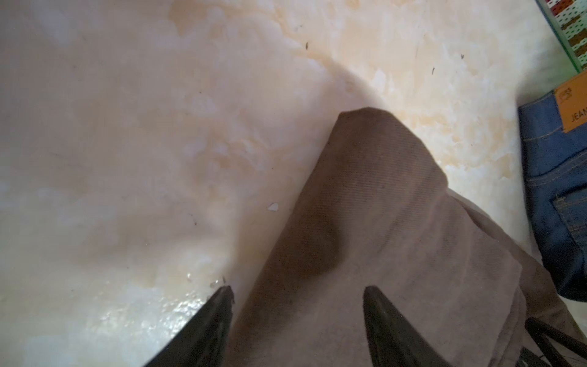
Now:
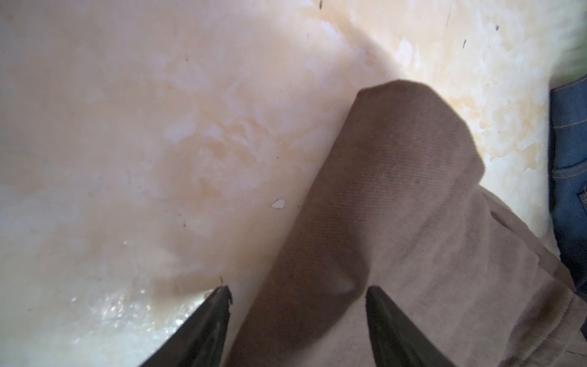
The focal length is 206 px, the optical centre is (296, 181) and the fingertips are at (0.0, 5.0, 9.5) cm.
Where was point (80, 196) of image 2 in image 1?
[115, 199]
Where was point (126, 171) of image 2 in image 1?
[151, 180]
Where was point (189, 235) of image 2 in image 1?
[199, 232]
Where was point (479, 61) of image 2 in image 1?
[447, 85]
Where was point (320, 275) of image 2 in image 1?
[306, 263]
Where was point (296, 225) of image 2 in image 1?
[288, 225]
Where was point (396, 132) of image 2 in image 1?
[365, 149]
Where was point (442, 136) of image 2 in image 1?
[402, 151]
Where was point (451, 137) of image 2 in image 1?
[410, 152]
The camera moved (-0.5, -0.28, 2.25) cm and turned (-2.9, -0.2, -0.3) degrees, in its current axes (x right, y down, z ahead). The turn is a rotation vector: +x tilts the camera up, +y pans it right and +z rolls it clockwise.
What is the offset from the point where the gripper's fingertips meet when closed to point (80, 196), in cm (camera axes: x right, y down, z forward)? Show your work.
In image 1: (115, 199)
Lens distortion: small
With the camera's turn undone = (115, 199) rotated by (2.9, 0.2, 0.3) degrees = (117, 188)
Shift in x = 117 − 80 = 37 px
Pixels from centre = 117 − 296 = -179 px
Depth = (focal length × move right − pixels from centre × move ahead) / shift = (206 × (-0.5) − (-179) × 2.25) / 37 = (-103 − (-402.75)) / 37 = 299.75 / 37 = 8.1 cm
Right of the camera = (x − centre x) × depth / focal length = (80 − 296) × 8.1 / 206 = -8.5 cm
Down from the camera = (y − centre y) × depth / focal length = (196 − 181) × 8.1 / 206 = 0.6 cm
Offset = (right, down, depth) − fingertips = (-8.5, 0.6, 8.1) − (0.0, 5.0, 9.5) = (-8.5, -4.4, -1.4) cm
Would the fingertips close on that exact spot? no
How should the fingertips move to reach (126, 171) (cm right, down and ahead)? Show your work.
In image 1: (151, 180)
Lens distortion: small
With the camera's turn undone = (151, 180) rotated by (2.9, 0.2, 0.3) degrees = (152, 169)
Shift in x = 152 − 126 = 26 px
Pixels from centre = 152 − 296 = -144 px
Depth = (focal length × move right − pixels from centre × move ahead) / shift = (206 × (-0.5) − (-144) × 2.25) / 26 = (-103 − (-324)) / 26 = 221 / 26 = 8.5 cm
Right of the camera = (x − centre x) × depth / focal length = (126 − 296) × 8.5 / 206 = -7.0 cm
Down from the camera = (y − centre y) × depth / focal length = (171 − 181) × 8.5 / 206 = -0.4 cm
Offset = (right, down, depth) − fingertips = (-7.0, -0.4, 8.5) − (0.0, 5.0, 9.5) = (-7.0, -5.4, -1.0) cm
Would the fingertips close on that exact spot? no
